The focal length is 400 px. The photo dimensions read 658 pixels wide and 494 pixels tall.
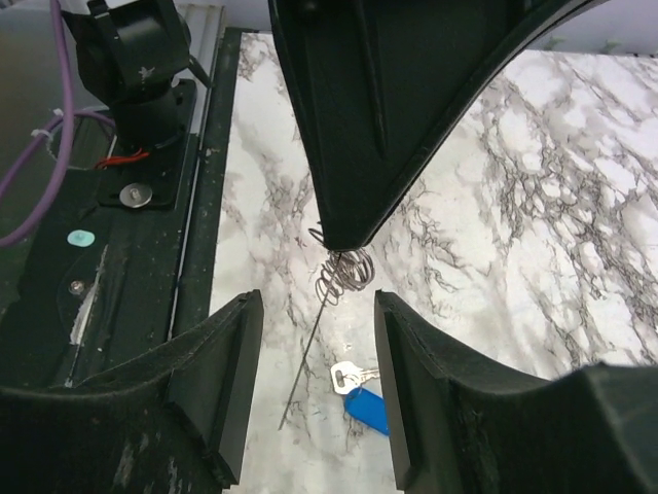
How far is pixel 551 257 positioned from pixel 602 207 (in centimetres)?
11.0

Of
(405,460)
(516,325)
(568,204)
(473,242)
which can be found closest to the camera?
(405,460)

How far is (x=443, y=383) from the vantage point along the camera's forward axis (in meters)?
0.065

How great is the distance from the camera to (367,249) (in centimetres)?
38.2

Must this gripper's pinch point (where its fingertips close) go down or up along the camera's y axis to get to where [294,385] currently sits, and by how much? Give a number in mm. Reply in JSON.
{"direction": "down", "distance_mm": 83}

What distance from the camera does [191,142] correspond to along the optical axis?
43.8 cm

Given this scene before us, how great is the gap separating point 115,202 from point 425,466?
0.385m

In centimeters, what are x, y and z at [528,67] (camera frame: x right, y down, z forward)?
(29.2, -27.0, 59.2)

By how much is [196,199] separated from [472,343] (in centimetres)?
29.1

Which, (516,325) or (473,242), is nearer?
(516,325)

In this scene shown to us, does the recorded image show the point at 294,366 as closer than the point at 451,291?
Yes

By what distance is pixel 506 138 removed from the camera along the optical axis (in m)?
0.493

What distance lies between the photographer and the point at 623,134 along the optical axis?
1.711 ft

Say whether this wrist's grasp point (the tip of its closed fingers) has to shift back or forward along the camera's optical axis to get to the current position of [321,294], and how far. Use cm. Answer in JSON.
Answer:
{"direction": "forward", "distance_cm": 20.0}

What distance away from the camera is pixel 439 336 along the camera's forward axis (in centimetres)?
9.7

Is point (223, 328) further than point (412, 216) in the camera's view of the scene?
No

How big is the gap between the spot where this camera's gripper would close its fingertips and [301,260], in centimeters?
21.9

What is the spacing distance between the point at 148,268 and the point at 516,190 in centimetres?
38.4

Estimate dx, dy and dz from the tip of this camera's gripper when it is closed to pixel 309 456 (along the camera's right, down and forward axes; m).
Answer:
(-0.010, 0.124, 0.130)

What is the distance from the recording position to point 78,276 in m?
0.335

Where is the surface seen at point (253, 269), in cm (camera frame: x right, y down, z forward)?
(-7.0, 1.7, 35.9)

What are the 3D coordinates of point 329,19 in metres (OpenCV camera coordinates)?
(-0.001, -0.063, 0.109)

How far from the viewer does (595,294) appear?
0.376m

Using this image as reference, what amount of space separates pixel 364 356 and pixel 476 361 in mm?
250

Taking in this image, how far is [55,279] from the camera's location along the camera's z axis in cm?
33.1

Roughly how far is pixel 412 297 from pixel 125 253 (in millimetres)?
256

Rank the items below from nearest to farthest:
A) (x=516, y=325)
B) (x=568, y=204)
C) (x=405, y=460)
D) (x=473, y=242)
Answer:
(x=405, y=460)
(x=516, y=325)
(x=473, y=242)
(x=568, y=204)
